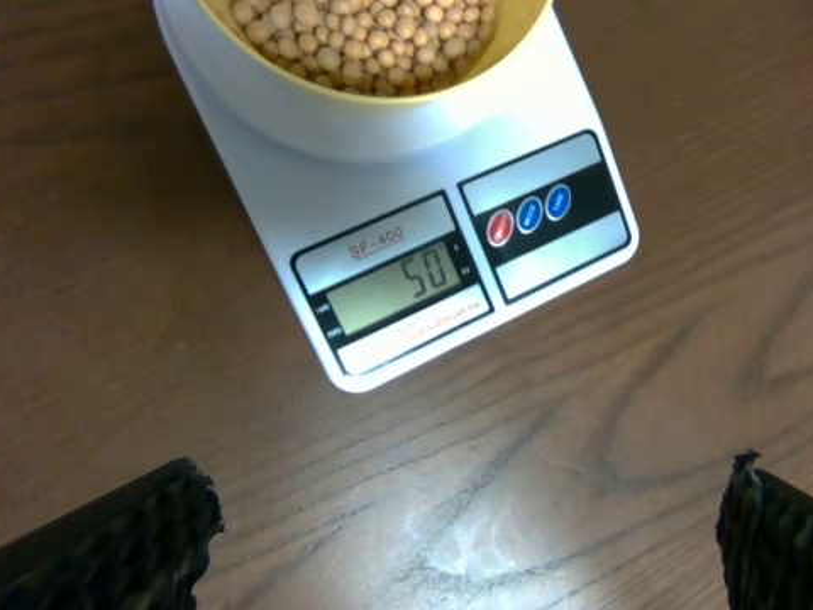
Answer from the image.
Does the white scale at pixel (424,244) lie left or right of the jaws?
left

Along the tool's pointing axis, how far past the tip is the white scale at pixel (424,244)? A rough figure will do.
about 14 centimeters

